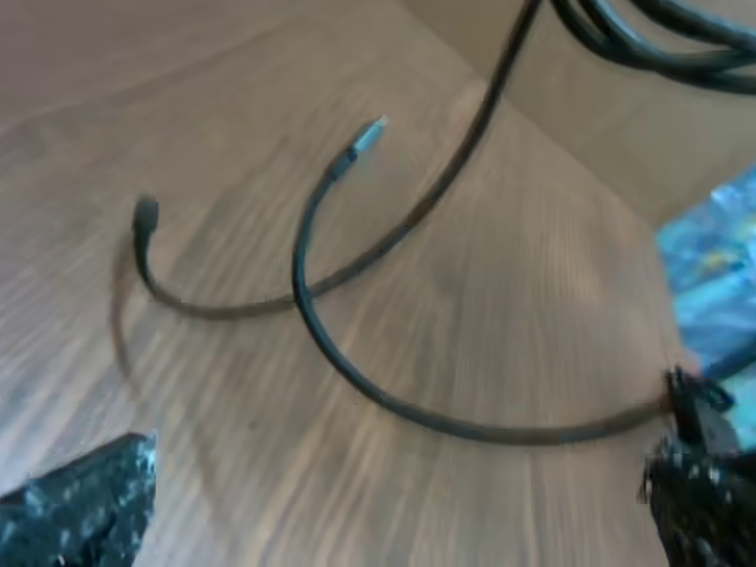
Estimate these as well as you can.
[request] If the silver-tipped plug near (369, 140) were shoved sideways into the dark plug near (145, 213), which side of the silver-tipped plug near (369, 140) would take the hit, left or right, as the camera sees it?
[reply] left
[request] A horizontal scan of the image sees the dark plug near (145, 213) before the silver-tipped plug near (369, 140). At which edge, right or left, does the scan finish?
[reply] right
